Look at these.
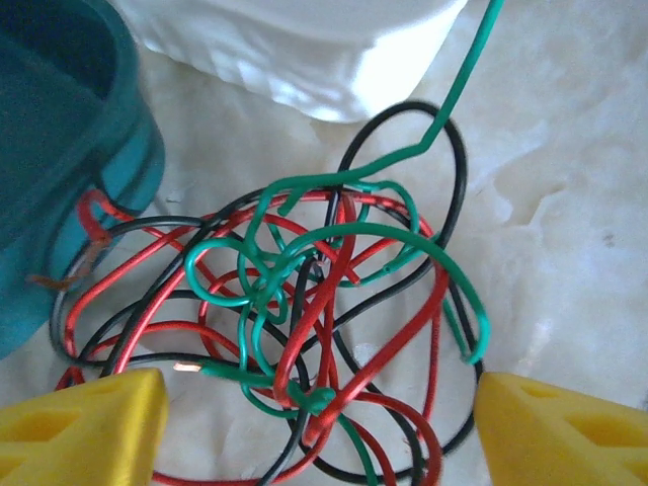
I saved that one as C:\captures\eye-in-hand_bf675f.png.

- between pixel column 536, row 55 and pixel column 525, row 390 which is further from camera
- pixel column 536, row 55
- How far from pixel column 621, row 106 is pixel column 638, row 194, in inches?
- about 2.0 inches
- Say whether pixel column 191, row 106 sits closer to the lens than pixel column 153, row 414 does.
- no
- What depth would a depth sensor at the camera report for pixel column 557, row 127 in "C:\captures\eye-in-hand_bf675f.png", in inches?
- about 7.8 inches
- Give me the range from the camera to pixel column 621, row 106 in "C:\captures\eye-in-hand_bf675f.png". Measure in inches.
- about 7.9 inches
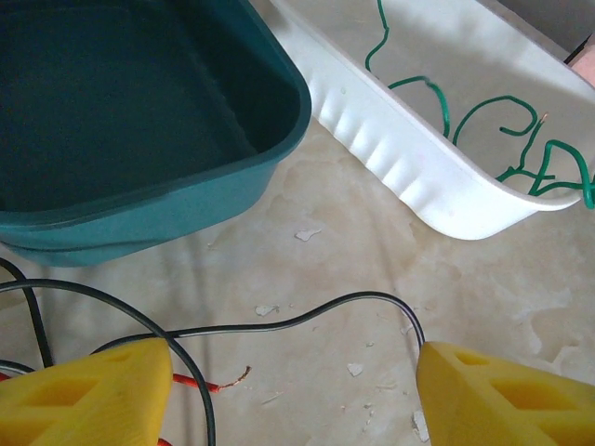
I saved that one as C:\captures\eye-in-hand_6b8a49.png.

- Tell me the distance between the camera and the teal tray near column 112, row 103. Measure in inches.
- about 8.9 inches
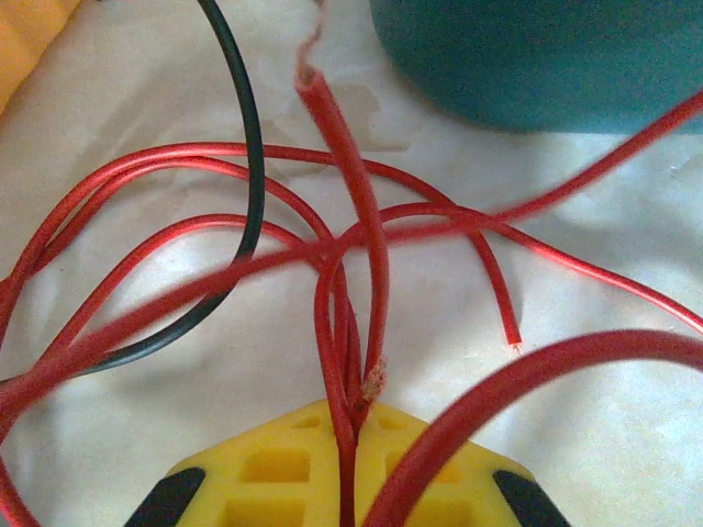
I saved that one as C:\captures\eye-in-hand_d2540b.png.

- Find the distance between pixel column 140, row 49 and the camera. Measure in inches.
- about 4.9 inches
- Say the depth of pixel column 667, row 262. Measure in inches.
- about 4.6 inches
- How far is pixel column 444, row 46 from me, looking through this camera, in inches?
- about 3.9 inches
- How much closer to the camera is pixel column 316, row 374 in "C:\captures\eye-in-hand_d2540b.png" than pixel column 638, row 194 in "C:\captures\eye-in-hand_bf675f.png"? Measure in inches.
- 3.2 inches
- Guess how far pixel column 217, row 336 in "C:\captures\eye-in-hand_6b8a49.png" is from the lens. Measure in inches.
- about 6.9 inches
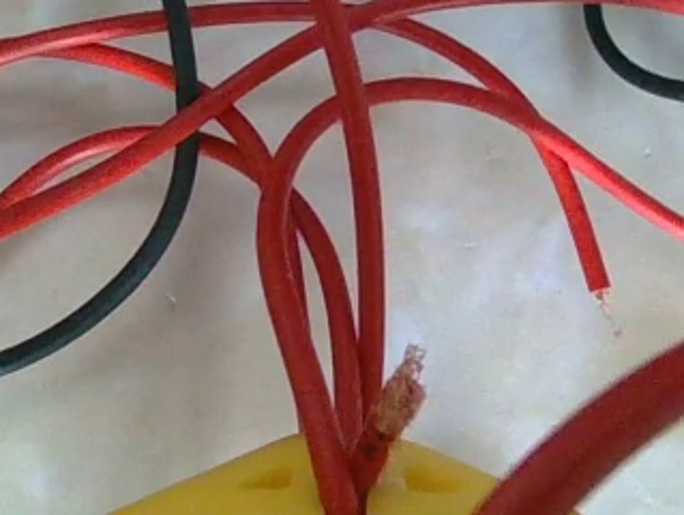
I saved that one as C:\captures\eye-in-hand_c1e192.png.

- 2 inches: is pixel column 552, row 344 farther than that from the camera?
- yes
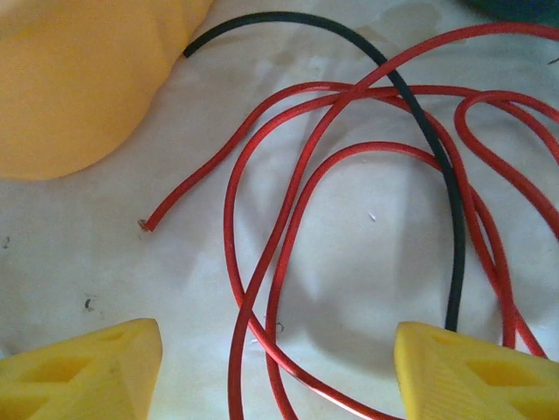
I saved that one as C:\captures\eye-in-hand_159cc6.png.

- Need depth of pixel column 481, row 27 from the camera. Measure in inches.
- about 4.9 inches
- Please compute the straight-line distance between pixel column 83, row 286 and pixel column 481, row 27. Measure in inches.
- about 6.4 inches
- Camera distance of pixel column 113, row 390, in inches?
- about 2.7 inches
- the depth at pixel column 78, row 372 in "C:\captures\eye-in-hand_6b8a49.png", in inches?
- about 2.9 inches
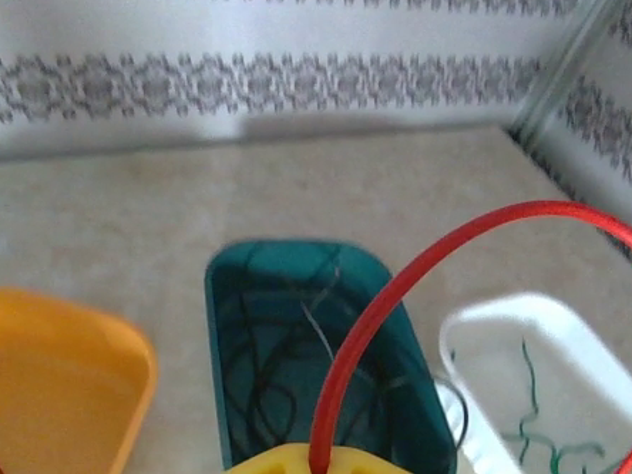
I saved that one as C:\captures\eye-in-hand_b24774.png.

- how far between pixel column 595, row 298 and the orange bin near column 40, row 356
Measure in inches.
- about 22.7 inches
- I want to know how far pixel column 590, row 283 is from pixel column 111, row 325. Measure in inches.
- about 21.0 inches
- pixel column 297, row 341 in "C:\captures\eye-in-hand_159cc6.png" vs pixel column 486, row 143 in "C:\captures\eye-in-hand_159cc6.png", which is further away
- pixel column 486, row 143 in "C:\captures\eye-in-hand_159cc6.png"
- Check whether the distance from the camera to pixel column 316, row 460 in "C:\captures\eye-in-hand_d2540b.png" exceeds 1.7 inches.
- yes
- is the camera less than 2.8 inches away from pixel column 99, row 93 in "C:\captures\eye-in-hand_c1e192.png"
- no
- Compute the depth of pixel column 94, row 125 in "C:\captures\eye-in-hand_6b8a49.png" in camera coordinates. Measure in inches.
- about 8.5 inches
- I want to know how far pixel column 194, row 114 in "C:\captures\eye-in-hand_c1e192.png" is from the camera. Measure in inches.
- about 4.3 inches
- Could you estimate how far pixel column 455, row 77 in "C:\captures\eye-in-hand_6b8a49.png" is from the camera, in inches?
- about 12.4 inches
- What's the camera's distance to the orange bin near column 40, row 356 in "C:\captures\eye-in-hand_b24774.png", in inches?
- about 16.5 inches
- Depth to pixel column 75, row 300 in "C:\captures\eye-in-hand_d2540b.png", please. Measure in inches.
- about 4.0 inches
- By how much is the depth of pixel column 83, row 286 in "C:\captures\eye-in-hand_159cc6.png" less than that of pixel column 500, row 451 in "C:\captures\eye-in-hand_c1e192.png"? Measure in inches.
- 0.9 inches
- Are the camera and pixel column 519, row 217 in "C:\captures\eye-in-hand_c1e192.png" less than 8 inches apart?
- yes
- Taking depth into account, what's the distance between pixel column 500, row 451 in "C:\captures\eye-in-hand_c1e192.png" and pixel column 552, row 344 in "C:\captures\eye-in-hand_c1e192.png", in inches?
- about 0.7 inches
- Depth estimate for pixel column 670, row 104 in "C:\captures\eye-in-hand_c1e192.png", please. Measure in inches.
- about 5.8 inches
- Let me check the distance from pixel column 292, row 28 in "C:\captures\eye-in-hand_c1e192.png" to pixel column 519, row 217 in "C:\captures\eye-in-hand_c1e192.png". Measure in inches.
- about 2.0 inches
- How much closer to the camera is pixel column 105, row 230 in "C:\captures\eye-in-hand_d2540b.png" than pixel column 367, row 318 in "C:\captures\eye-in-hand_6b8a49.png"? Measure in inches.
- 3.6 inches
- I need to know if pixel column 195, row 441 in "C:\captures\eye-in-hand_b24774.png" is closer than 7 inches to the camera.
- no
